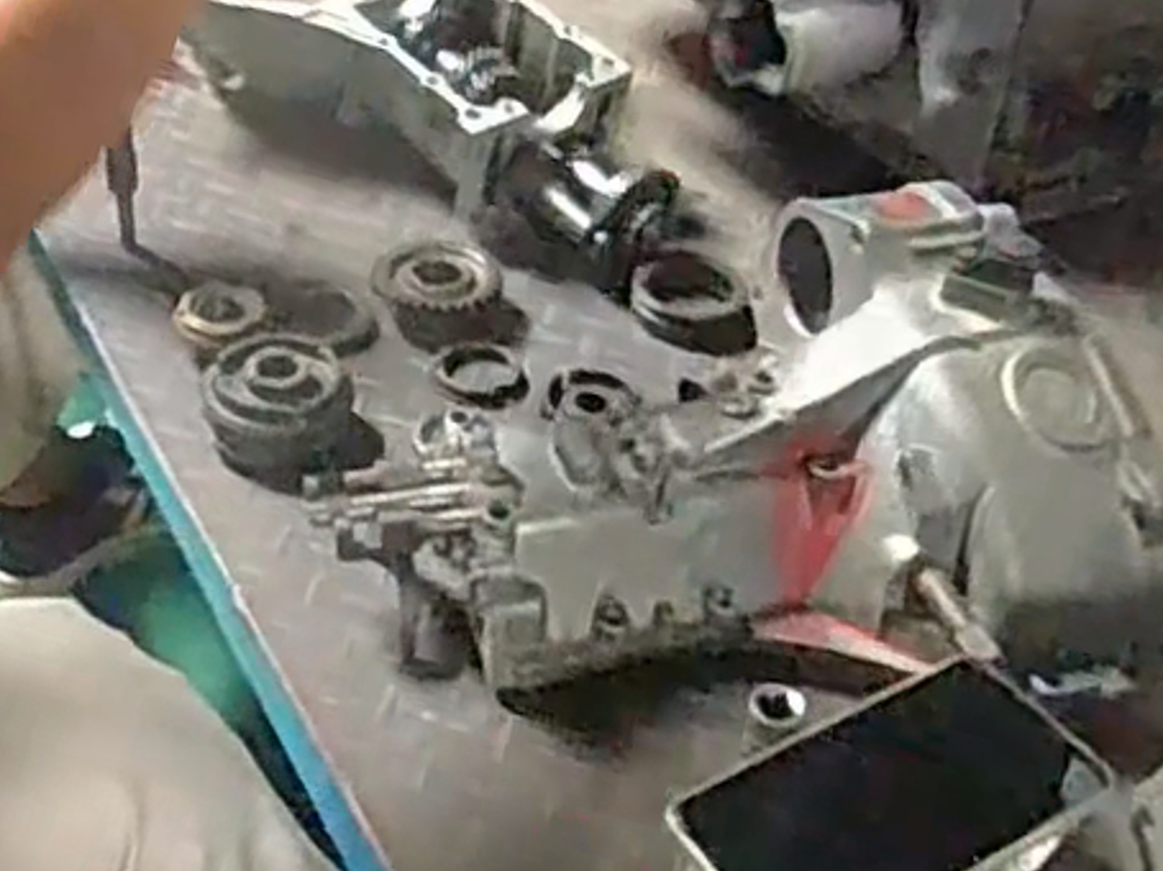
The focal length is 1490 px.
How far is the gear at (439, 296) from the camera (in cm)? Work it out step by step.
Edges: (372, 288), (503, 288)
True size: about 7.9 cm
Size in pixels = 503 - 372 = 131 px
Distance = focal length * true size / size in pixels = 1490 * 7.9 / 131 = 89.9 cm
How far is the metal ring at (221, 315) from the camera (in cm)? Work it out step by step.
Edges: (172, 313), (270, 313)
True size: about 5.7 cm
Size in pixels = 270 - 172 = 98 px
Distance = focal length * true size / size in pixels = 1490 * 5.7 / 98 = 86.7 cm
